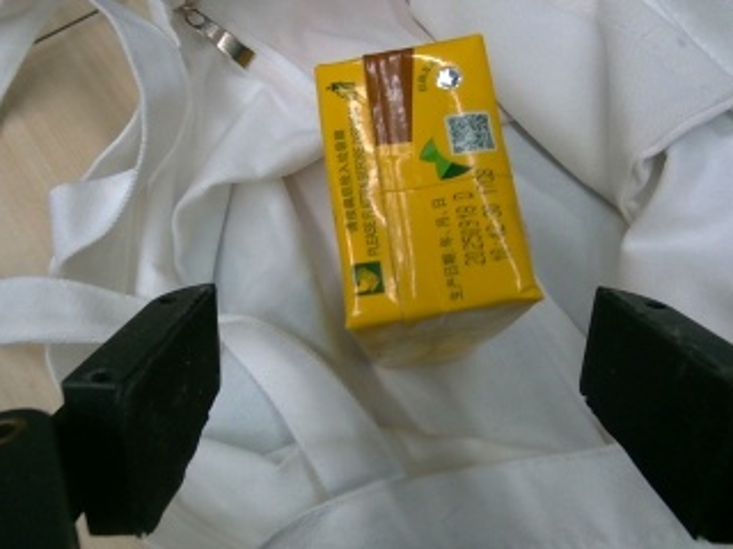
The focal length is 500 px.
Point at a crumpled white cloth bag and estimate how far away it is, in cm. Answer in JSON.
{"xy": [667, 138], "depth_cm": 16.7}
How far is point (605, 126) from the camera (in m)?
0.197
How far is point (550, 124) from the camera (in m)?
0.209
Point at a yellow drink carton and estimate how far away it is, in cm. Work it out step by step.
Location: (434, 191)
Edge pixels: (336, 221), (511, 187)
Apparent span = √((511 - 336)² + (221 - 187)²) = 178 px
Actual span ≈ 3.8 cm
Depth = focal length · actual span / apparent span = 500 · 3.8 / 178 = 10.7 cm
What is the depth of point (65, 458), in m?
0.065
